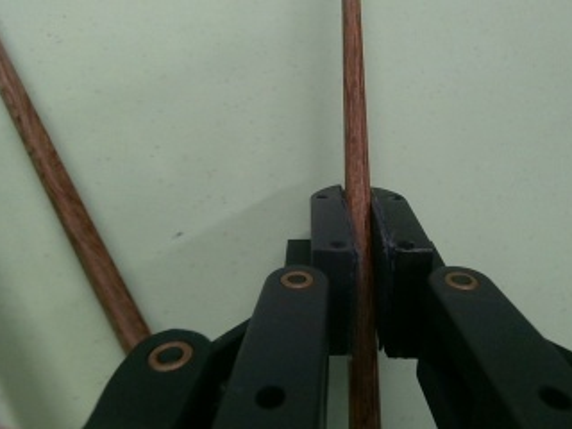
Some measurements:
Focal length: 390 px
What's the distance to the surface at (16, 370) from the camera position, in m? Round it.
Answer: Roughly 0.09 meters from the viewpoint.
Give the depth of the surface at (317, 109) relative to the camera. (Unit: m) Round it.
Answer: I'd say 0.13 meters.
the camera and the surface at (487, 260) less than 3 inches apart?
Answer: nope
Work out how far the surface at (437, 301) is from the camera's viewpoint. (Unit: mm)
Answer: Roughly 66 millimeters from the viewpoint.
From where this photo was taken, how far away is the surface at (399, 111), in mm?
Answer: Roughly 134 millimeters.
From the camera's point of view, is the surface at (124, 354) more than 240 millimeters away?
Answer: nope
